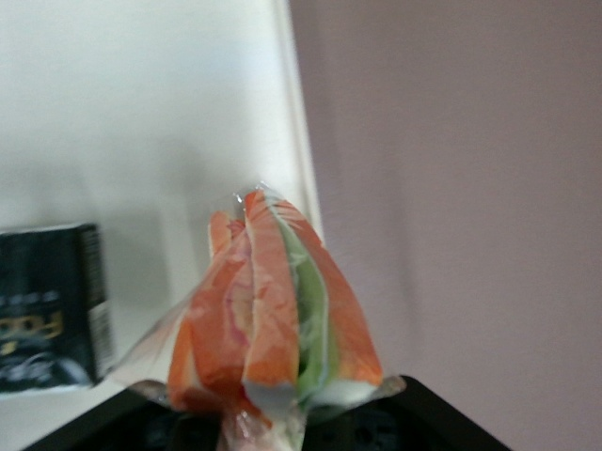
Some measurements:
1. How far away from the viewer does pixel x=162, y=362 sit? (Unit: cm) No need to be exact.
It's roughly 9 centimeters from the lens.
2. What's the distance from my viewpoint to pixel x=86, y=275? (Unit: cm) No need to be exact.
Roughly 16 centimeters.
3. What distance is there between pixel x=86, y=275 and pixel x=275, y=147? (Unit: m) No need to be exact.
Around 0.11 meters, point to point.
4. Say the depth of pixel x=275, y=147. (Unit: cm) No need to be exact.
It's 20 centimeters away.
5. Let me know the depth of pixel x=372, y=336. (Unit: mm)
The camera is 211 millimeters from pixel x=372, y=336.
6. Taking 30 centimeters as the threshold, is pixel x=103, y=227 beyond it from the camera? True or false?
False
